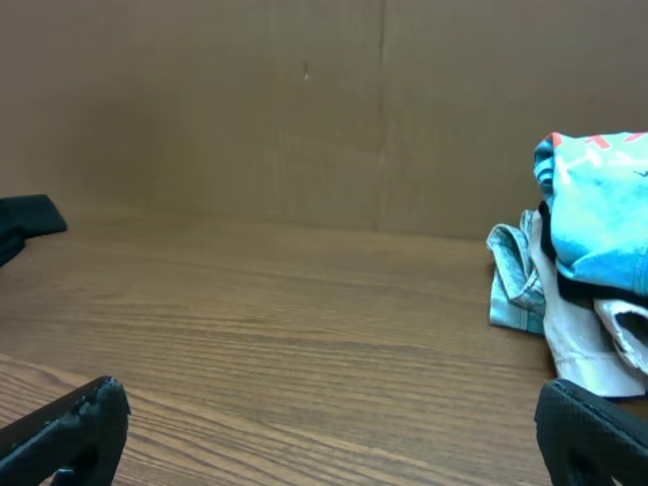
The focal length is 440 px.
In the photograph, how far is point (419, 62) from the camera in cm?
52.4

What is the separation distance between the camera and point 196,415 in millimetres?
339

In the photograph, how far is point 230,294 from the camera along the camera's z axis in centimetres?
49.9

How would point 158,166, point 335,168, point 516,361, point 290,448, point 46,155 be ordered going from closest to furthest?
1. point 290,448
2. point 516,361
3. point 335,168
4. point 158,166
5. point 46,155

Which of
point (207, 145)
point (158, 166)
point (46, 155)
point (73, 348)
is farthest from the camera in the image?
point (46, 155)

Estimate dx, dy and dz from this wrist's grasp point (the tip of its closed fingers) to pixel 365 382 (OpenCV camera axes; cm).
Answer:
(3.3, 8.2, 27.0)

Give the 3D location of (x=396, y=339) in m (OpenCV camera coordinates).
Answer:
(0.069, 0.092, 0.416)

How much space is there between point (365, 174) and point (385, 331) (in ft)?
0.856

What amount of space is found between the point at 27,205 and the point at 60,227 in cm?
10.3

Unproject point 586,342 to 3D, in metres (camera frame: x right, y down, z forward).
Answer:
(0.199, 0.075, 0.326)

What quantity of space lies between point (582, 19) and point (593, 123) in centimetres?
11.4

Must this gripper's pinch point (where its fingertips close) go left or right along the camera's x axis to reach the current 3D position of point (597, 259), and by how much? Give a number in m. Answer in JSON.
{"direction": "right", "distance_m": 0.197}

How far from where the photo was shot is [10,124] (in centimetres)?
77.9

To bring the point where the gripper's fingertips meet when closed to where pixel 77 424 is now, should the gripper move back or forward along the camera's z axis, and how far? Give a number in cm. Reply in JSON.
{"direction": "back", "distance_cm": 1.7}

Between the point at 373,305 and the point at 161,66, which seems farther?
the point at 161,66

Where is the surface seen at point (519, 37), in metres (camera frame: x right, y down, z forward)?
(0.218, -0.230, 0.481)

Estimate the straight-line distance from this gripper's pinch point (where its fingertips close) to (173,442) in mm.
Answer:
270

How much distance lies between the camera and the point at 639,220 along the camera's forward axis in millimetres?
302

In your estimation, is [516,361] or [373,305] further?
[373,305]

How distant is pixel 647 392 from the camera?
337mm

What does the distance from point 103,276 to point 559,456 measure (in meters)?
0.565

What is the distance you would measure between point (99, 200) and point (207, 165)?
0.255m

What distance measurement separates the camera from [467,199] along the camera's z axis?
1.924 feet

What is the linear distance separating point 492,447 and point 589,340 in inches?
4.36

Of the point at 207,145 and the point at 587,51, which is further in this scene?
the point at 207,145

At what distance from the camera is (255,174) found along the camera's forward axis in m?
0.669

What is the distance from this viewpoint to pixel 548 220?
400 millimetres
